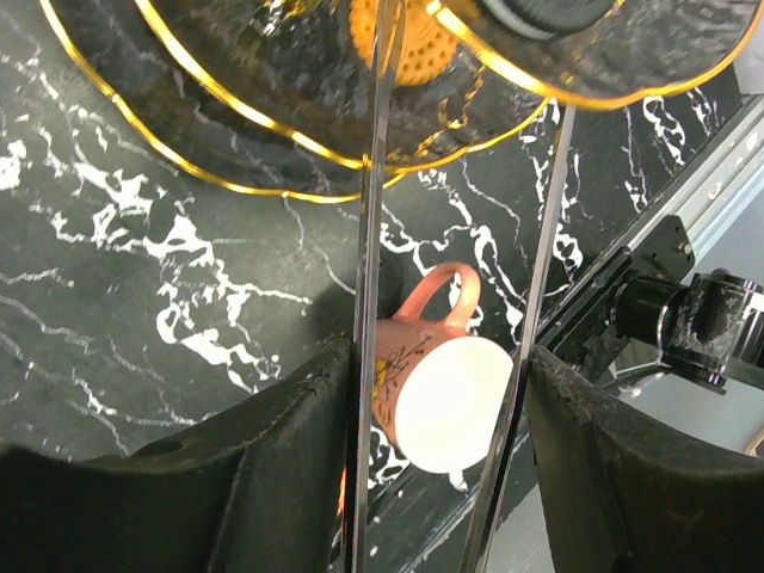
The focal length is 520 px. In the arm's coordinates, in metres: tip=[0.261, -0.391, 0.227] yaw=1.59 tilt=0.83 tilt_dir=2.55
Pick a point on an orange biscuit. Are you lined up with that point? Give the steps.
Orange biscuit: pixel (429, 42)
Where the gripper would land if lowered vertically: (265, 257)
Gap right in the image ≈ 0.044 m
Gap up in the image ≈ 0.104 m
Image right, in the arm's axes = (cos(yaw), sin(yaw)) = (cos(1.59), sin(1.59)) = (-0.019, 1.000)
Image up, in the arm's axes = (-sin(yaw), cos(yaw)) = (-1.000, -0.019)
Move = gap right * image right + gap up * image up = 0.044 * (-0.019, 1.000) + 0.104 * (-1.000, -0.019) = (-0.105, 0.042) m
New position = tip + move = (0.261, -0.391) + (-0.105, 0.042) = (0.156, -0.349) m
Length of the move = sqrt((-0.105)^2 + 0.042^2) = 0.113 m
Lined up (within 0.02 m)? 0.113 >= 0.02, so no
